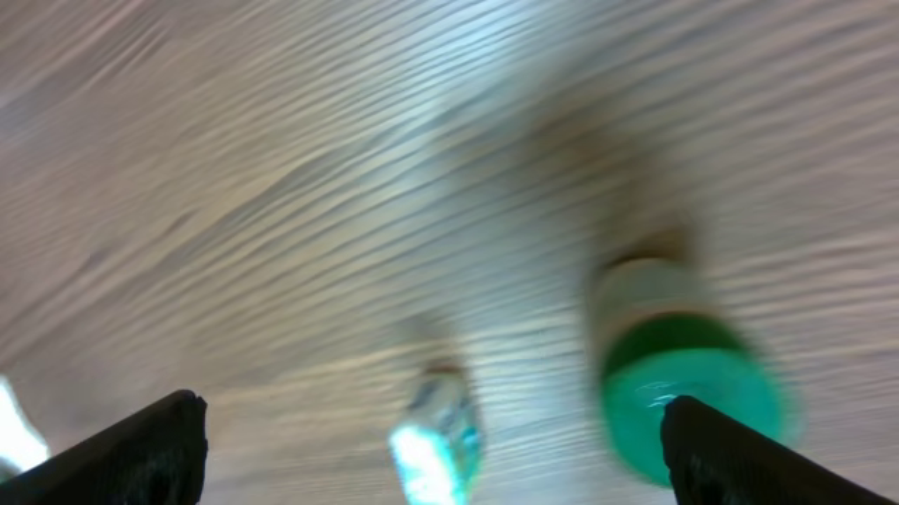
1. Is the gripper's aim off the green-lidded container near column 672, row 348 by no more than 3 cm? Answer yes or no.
no
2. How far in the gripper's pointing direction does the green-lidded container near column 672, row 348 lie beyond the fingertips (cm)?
about 5.9 cm
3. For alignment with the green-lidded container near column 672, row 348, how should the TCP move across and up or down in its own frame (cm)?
7.9 cm right / 2.6 cm down
